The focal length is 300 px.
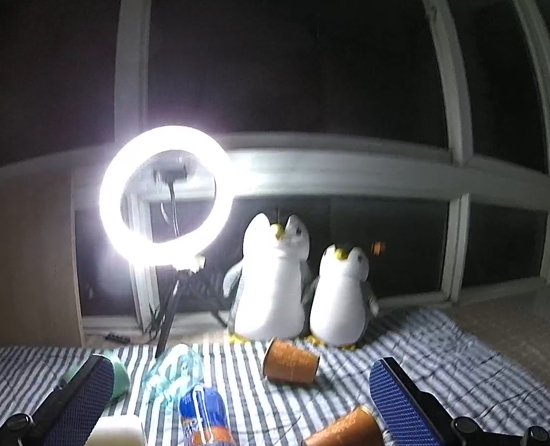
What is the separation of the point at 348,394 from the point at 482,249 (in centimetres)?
77.6

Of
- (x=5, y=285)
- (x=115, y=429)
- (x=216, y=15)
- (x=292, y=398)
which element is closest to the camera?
(x=115, y=429)

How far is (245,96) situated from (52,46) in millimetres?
560

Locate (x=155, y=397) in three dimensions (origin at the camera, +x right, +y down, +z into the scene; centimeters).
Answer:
(-19.6, 28.8, 41.9)

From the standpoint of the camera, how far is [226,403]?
41.9cm

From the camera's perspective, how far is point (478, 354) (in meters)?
0.453

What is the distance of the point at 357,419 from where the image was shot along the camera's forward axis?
0.300m

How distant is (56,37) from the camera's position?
557 millimetres

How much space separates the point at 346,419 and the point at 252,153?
0.544 metres

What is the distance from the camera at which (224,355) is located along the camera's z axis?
0.565 metres

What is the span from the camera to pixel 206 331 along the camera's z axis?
693mm

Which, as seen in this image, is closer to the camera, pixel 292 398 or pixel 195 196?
pixel 292 398

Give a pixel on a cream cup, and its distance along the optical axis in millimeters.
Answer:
(113, 443), 248 millimeters

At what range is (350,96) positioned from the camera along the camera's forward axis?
29.75 inches

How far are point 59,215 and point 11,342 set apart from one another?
0.357 metres

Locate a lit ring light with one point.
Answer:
(165,194)

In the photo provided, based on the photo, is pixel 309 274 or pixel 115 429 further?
pixel 309 274

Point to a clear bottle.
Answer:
(173,369)

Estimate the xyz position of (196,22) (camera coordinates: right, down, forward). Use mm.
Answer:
(-180, -531, 652)

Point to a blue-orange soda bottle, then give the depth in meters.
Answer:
[207, 431], 0.288 meters

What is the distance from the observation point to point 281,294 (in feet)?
2.076
